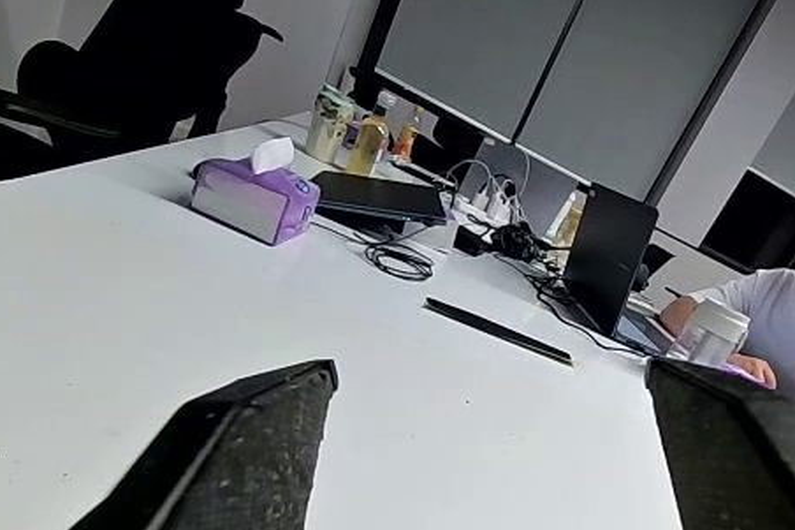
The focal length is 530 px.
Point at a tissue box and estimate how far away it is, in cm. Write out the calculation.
Position in the image: (269, 206)
Endpoints: (239, 229), (263, 172)
Size in the image = √((263 - 239)² + (229 - 172)²) = 62 px
Real size ≈ 6.3 cm
Distance = focal length × real size / size in the image = 530 × 6.3 / 62 = 53.9 cm
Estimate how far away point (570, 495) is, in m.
0.401
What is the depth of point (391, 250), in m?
0.752
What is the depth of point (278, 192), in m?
0.547
